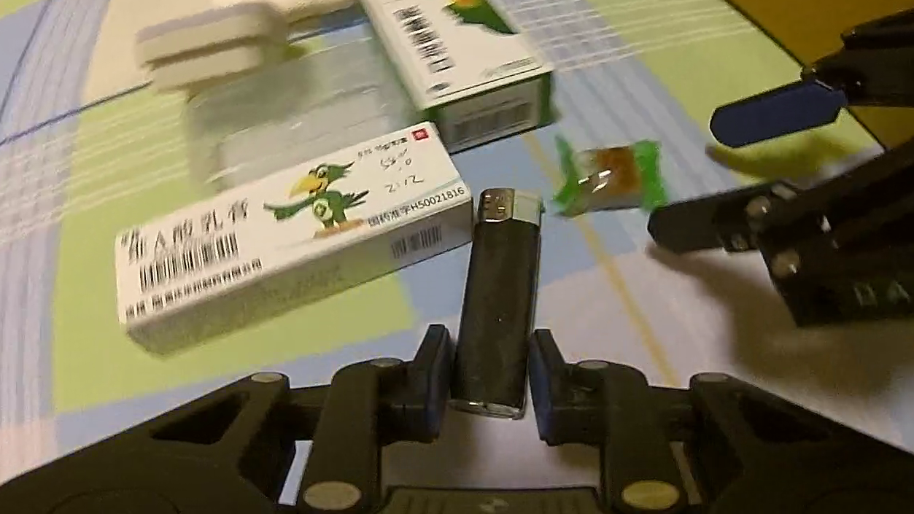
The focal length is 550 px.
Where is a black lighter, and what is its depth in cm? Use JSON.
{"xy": [488, 382], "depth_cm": 14.8}
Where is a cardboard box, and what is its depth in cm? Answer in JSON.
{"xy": [338, 221], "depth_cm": 16.8}
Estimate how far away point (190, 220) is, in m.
0.164
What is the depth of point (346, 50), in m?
0.256
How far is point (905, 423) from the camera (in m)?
0.151
